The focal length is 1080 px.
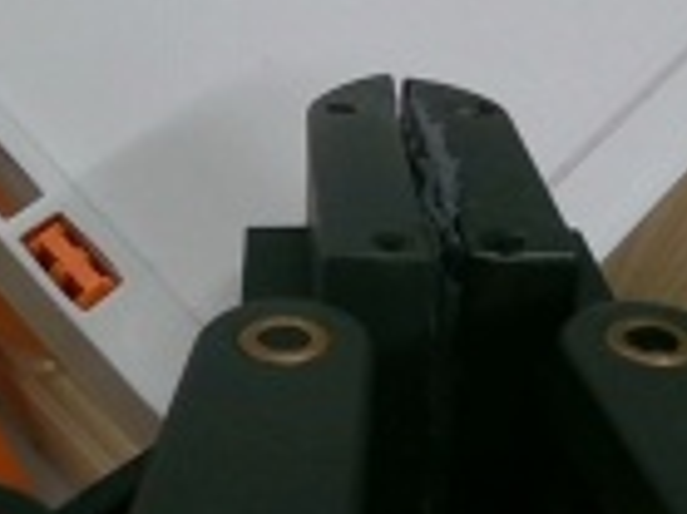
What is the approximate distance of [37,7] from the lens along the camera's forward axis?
0.113m

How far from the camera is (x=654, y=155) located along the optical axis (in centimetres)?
12.1

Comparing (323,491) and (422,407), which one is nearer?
(323,491)

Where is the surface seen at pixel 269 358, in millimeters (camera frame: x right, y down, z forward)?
(-5, 7, 71)

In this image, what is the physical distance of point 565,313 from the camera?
0.081 metres

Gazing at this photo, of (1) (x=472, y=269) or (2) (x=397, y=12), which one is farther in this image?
(2) (x=397, y=12)

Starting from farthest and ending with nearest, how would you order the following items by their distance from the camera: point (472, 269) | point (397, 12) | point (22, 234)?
point (397, 12)
point (22, 234)
point (472, 269)

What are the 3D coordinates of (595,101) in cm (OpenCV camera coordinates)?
(2.9, -1.8, 12.5)

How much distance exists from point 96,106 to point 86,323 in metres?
0.024

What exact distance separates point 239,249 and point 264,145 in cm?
1.3

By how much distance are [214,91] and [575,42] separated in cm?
4.4

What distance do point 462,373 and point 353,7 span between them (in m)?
0.055

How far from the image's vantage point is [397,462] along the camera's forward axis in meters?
0.082

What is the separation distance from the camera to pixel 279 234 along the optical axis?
9.0cm

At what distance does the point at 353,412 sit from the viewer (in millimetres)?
66

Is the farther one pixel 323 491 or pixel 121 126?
pixel 121 126

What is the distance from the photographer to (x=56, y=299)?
0.099m

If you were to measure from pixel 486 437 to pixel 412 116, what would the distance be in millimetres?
29

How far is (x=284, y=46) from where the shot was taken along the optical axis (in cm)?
11.8

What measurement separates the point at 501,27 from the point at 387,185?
0.048 m

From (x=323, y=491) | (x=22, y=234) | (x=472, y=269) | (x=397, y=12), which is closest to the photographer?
(x=323, y=491)

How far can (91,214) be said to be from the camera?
103mm

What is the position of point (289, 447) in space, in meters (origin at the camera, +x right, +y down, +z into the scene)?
(-0.003, 0.011, 0.063)
